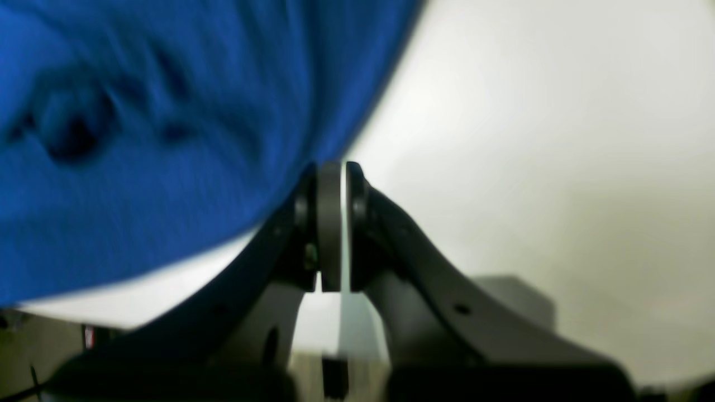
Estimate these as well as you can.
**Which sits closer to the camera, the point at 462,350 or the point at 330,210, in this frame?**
The point at 462,350.

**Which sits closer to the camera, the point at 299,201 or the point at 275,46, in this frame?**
The point at 299,201.

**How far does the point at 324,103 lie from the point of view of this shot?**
167 mm.

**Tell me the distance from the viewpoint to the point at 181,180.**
185 mm.

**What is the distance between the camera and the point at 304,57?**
163 mm.

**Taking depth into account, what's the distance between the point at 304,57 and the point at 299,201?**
105 mm.

